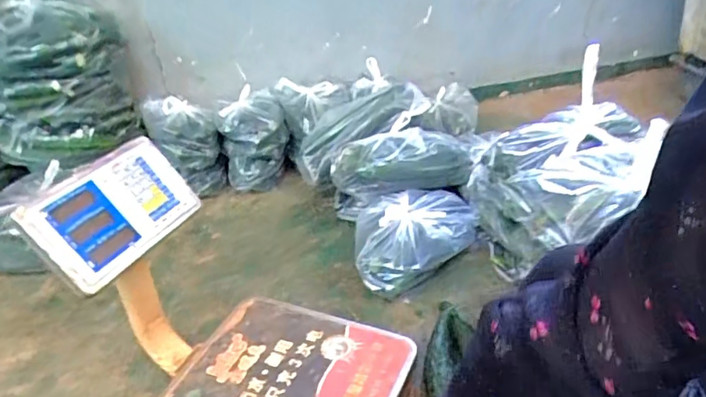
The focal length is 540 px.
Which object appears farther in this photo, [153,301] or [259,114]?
[259,114]

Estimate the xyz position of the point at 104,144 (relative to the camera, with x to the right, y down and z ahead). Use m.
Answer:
(-0.603, -0.131, 1.298)

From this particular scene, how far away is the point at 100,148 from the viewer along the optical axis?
1297 millimetres

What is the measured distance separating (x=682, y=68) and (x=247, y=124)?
71.26 inches

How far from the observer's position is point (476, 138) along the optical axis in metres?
1.48

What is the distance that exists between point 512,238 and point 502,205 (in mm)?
68

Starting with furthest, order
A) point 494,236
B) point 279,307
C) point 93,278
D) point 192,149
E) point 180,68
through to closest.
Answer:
point 180,68 > point 192,149 > point 494,236 > point 279,307 > point 93,278

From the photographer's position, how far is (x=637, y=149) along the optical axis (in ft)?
3.02

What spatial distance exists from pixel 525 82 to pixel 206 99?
1.23m

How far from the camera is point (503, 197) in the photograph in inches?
38.83

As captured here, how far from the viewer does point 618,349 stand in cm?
28.0

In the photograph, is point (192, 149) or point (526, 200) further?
point (192, 149)

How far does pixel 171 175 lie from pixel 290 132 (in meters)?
0.60

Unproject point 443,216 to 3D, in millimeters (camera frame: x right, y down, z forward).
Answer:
(192, 39, 1135)

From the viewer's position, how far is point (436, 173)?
125.1cm

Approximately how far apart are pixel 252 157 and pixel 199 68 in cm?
28.9

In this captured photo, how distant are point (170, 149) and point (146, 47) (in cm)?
33.5

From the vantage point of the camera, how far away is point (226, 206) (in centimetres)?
139.0

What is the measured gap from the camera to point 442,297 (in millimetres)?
1107

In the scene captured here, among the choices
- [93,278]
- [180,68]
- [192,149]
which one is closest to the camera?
[93,278]

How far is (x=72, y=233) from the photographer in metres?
0.71

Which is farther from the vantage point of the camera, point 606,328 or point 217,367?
point 217,367

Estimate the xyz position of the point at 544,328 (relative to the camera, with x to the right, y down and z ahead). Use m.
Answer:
(0.116, 0.079, 0.325)
